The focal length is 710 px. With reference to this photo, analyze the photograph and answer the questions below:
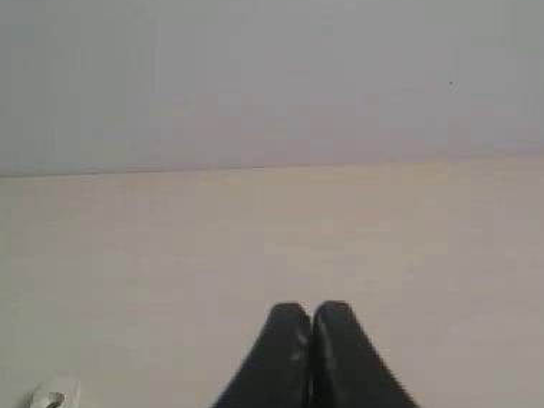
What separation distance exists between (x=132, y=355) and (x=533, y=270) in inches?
11.31

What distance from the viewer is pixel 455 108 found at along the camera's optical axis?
2.146 feet

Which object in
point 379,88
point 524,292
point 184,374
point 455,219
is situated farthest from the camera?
point 379,88

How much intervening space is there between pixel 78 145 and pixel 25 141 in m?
0.05

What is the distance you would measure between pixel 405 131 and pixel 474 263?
185 mm

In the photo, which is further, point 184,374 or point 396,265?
point 396,265

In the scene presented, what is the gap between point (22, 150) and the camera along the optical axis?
72.2 centimetres

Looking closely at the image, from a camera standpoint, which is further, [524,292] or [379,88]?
[379,88]

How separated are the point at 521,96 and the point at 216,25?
289 mm

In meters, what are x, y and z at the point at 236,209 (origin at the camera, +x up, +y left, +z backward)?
(-0.004, 0.032, -0.628)

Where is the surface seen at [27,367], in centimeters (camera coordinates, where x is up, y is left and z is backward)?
(-10.1, 15.2, -46.2)

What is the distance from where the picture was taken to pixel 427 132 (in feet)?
2.20

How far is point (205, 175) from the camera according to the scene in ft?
2.28

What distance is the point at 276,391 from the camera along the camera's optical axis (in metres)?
0.09

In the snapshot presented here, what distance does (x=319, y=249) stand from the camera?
0.56 metres

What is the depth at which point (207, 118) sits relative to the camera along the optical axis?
2.241 ft

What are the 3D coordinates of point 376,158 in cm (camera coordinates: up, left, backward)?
(4.4, -10.3, -68.8)

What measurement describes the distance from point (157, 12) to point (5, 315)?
0.948 feet

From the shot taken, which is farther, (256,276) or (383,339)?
(256,276)

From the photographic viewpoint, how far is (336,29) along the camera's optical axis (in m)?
0.62

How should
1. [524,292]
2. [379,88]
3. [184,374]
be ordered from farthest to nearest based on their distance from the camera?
[379,88] > [524,292] > [184,374]

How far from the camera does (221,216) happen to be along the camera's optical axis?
0.62 m

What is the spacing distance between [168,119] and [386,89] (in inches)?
8.35
